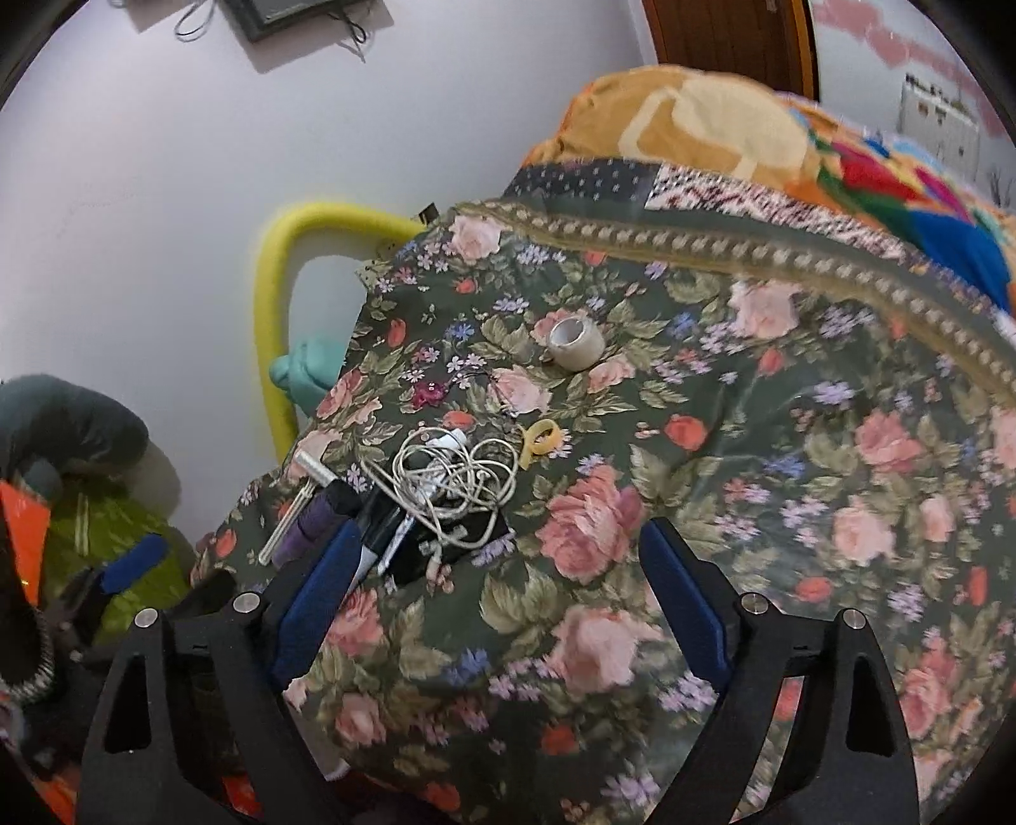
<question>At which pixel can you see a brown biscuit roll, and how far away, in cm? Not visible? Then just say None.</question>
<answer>None</answer>
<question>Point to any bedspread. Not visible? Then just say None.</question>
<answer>793,508</answer>
